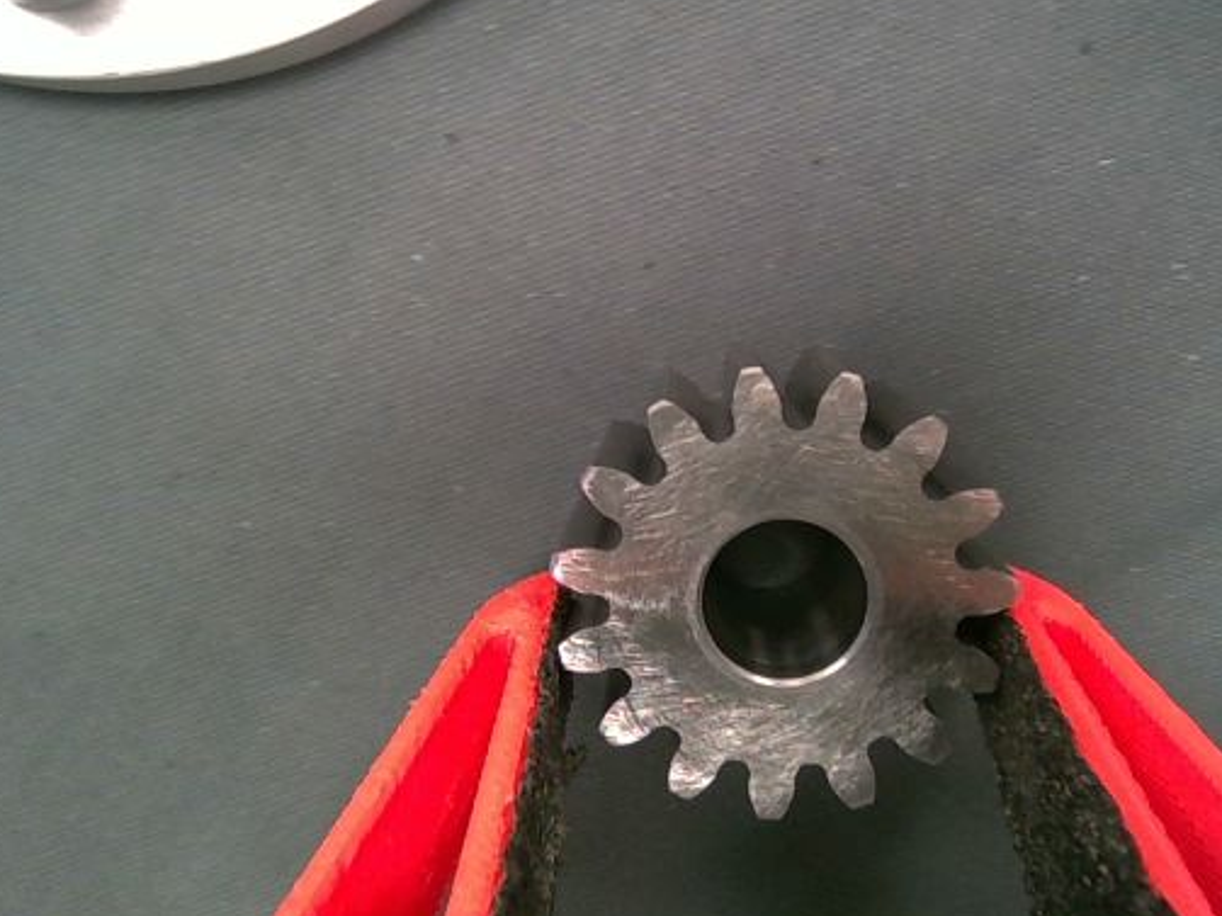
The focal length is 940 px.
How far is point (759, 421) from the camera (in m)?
0.082
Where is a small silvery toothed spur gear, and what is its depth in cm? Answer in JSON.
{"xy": [783, 584], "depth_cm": 9.5}
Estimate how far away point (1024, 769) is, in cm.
7.8
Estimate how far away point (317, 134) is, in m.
0.102
